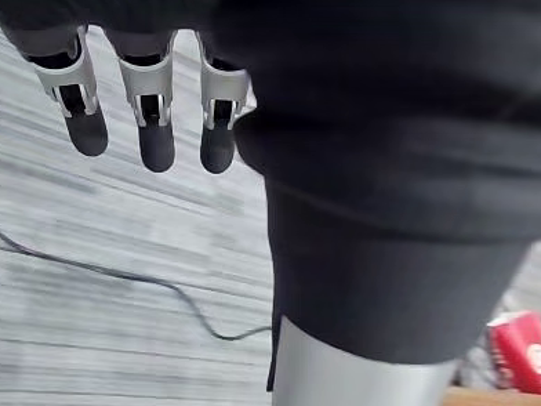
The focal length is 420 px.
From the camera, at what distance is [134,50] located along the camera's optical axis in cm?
12.0

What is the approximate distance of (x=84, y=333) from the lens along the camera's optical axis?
0.53 m

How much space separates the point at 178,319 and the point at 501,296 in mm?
607

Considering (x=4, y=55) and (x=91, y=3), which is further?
(x=4, y=55)

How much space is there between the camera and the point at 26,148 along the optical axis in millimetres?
533

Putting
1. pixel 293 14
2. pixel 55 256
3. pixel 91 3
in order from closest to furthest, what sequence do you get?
pixel 293 14, pixel 91 3, pixel 55 256

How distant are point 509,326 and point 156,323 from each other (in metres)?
0.99

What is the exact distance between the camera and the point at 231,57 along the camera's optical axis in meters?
0.07

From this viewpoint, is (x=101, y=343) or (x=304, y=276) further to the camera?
(x=101, y=343)

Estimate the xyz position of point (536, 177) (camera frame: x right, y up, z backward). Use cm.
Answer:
(3.4, 0.3, -5.7)

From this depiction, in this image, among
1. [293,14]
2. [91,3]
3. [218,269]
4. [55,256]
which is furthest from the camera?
[218,269]

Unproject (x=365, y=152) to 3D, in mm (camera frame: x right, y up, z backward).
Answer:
(12, 6, -55)

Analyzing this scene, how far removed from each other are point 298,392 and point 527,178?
0.05m

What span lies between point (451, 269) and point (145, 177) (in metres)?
0.62

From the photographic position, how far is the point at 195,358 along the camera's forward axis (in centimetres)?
62.9

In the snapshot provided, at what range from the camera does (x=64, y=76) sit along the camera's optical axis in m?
0.13

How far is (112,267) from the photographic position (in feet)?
1.88

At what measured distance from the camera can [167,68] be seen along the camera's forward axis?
0.15 m

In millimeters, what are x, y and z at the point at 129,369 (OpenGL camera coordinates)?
(-198, -234, -558)

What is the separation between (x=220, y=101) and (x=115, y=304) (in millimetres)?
487

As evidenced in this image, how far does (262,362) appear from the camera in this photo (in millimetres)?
709

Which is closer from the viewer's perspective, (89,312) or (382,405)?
(382,405)

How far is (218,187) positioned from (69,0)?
647mm
